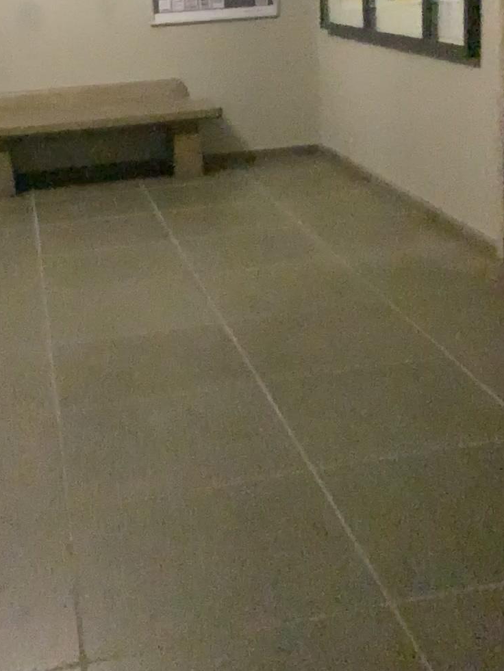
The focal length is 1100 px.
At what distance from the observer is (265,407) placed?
3.56m

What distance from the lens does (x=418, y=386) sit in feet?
11.9

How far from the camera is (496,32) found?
465 centimetres

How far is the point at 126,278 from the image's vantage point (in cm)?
494

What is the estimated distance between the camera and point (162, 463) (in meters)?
3.24

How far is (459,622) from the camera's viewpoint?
7.89 feet

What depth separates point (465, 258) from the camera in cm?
490

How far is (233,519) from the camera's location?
9.50 ft

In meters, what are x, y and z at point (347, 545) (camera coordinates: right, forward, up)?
(0.23, 2.74, -0.52)

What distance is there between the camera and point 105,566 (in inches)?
107
